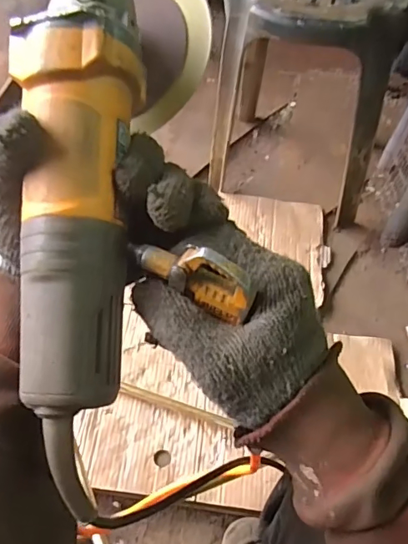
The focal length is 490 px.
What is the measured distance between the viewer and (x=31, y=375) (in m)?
0.25

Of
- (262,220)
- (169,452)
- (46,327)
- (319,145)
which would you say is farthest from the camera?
(319,145)

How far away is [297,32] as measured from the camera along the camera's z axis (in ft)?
2.50

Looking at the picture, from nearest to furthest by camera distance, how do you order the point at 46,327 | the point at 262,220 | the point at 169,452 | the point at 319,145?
1. the point at 46,327
2. the point at 169,452
3. the point at 262,220
4. the point at 319,145

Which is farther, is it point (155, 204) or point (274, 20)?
point (274, 20)

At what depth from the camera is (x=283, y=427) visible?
0.26 m

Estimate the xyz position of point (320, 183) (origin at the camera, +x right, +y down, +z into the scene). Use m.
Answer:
(0.261, -0.198, 1.115)

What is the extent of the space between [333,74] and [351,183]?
0.54 meters

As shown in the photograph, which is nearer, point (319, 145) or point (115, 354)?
point (115, 354)

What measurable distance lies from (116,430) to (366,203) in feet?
2.37

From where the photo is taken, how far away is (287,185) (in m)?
1.12

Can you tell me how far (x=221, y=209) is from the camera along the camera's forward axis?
0.28 metres

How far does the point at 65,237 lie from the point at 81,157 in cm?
4.4

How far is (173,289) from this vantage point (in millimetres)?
270

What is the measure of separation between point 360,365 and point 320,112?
69.3cm

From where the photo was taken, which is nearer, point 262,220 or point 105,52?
point 105,52

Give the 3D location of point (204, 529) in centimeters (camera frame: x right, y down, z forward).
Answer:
(0.1, 37.5, 69.6)

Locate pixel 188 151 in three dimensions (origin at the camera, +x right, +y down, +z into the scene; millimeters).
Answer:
(-36, -285, 1171)

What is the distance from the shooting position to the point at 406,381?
855 mm

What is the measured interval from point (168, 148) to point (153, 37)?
857 millimetres

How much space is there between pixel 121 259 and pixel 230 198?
2.647 ft

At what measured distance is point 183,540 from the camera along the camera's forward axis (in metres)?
0.69

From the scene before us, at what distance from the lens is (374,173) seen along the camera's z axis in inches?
44.54
